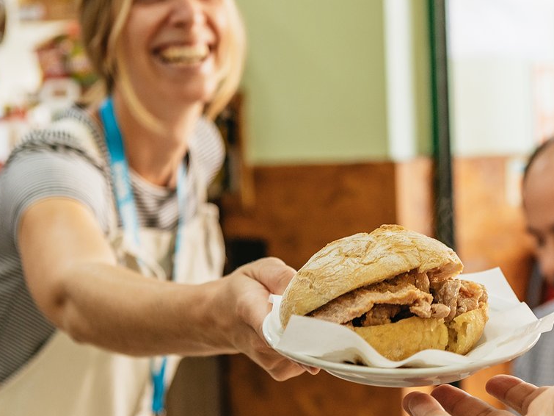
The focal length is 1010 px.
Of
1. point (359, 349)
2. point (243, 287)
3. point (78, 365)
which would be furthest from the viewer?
point (78, 365)

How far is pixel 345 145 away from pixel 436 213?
0.97 feet

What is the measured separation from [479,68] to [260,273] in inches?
66.1

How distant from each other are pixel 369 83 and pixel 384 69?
0.06 meters

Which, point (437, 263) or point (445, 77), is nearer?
point (437, 263)

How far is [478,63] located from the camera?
259 centimetres

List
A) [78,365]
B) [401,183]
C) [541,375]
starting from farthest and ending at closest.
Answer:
[401,183]
[541,375]
[78,365]

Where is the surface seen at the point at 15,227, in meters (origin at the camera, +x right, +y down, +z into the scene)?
(-0.37, 0.03, 1.44)

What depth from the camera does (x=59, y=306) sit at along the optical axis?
1.29 meters

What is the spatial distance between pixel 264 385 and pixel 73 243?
66.3 inches

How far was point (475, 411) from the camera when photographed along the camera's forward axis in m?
0.95

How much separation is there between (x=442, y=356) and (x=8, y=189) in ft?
2.71

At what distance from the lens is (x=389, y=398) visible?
8.10ft

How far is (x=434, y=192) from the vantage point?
254 cm

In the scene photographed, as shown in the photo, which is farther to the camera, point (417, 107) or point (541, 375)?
point (417, 107)

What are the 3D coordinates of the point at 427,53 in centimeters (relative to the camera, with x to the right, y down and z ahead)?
(38, -39, 254)

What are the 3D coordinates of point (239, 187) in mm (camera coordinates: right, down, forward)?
(-107, -57, 2927)

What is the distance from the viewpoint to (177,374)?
112 inches

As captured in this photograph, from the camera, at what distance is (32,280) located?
4.39 ft

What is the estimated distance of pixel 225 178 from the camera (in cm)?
297

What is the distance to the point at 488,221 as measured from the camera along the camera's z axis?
8.53 ft

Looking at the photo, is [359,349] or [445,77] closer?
[359,349]

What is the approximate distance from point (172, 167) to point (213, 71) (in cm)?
19
